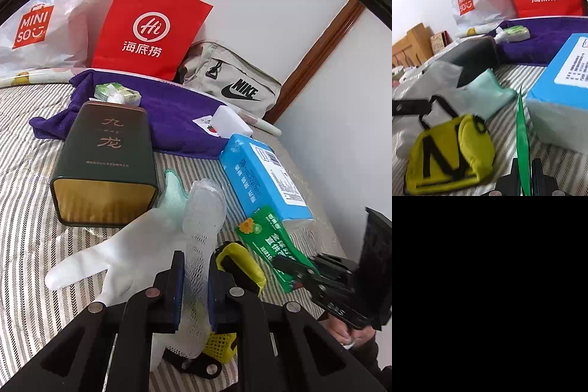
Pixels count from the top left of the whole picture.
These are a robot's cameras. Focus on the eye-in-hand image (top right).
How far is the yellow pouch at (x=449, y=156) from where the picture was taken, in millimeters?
The yellow pouch at (x=449, y=156) sits about 157 mm away.
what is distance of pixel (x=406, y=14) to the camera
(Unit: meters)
Somewhere near 1.004 m.
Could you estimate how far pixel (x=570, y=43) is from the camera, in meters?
About 0.175 m.
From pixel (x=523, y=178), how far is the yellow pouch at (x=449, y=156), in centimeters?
Best guess: 9.8 cm.
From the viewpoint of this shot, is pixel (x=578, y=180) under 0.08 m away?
no
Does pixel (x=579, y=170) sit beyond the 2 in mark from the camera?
yes
